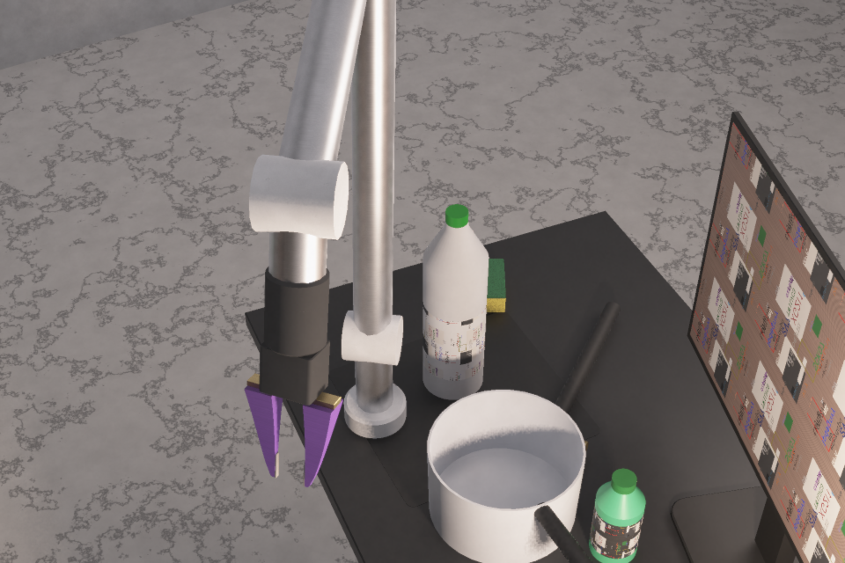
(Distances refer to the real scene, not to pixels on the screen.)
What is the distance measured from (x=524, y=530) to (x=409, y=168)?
2054 mm

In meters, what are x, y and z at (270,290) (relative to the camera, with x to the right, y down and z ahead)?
(-0.132, 0.008, 1.080)

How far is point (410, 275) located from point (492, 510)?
1.888ft

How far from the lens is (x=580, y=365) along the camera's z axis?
5.888ft

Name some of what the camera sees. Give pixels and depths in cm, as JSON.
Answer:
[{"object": "pot", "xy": [506, 472], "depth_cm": 167.4}]

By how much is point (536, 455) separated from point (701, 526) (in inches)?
9.36

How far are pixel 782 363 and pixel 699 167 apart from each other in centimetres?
213.4

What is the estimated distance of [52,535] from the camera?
2.53 m

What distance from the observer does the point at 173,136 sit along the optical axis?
11.747 ft

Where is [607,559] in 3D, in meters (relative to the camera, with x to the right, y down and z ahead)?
(0.234, 0.351, 1.562)

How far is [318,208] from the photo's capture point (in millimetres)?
1026

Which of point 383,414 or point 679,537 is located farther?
point 383,414

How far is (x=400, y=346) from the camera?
1660mm

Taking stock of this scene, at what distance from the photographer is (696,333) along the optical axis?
5.491 ft

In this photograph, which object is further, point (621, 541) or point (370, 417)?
point (370, 417)

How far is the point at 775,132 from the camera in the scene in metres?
3.60

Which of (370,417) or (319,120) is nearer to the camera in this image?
(319,120)

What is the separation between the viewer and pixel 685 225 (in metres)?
3.28
